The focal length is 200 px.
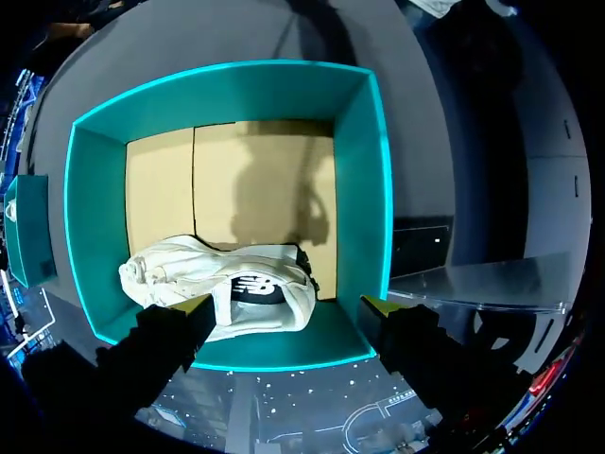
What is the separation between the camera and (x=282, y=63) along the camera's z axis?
13.3 cm

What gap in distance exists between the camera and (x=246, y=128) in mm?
264

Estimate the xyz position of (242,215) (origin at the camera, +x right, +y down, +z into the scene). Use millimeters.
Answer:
(-77, -16, 278)

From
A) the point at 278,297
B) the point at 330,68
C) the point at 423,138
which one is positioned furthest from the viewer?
the point at 423,138

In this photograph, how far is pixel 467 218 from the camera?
1.106ft

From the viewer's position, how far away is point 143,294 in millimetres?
184

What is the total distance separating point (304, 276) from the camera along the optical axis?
220mm

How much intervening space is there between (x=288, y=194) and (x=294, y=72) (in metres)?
0.17

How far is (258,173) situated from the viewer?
0.27 meters

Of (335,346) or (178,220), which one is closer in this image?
(335,346)

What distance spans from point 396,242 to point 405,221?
40 mm

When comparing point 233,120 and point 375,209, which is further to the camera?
point 233,120

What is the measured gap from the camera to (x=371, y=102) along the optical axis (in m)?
0.15

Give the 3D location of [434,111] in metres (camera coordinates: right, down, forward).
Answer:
(0.295, -0.248, 0.299)

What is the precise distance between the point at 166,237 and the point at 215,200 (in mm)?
102

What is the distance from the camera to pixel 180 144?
0.830 ft

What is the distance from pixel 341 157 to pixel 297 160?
6.5 cm

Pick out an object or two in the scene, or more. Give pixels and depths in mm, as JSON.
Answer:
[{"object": "cream shoe", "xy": [222, 288], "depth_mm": 185}]
